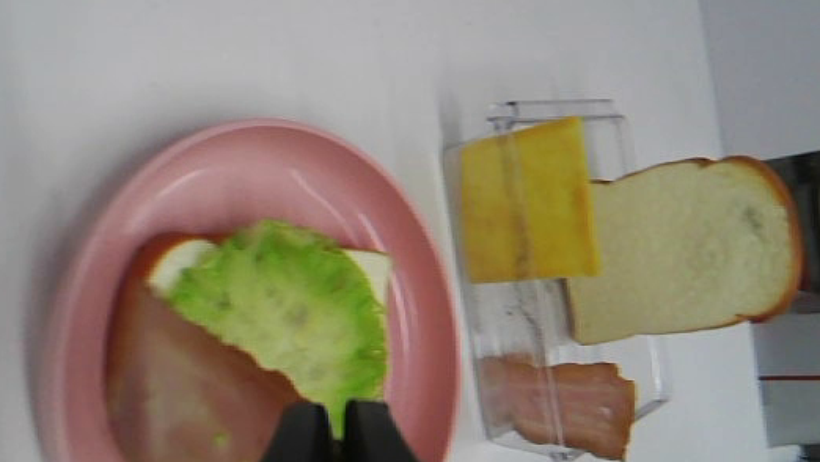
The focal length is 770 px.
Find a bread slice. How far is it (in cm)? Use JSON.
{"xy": [698, 234], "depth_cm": 45.3}
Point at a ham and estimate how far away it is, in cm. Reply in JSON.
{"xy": [596, 399], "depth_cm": 37.9}
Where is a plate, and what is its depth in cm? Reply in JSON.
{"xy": [233, 175], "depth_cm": 33.3}
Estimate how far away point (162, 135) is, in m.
0.32
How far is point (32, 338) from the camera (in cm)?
27.9
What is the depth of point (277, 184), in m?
0.35
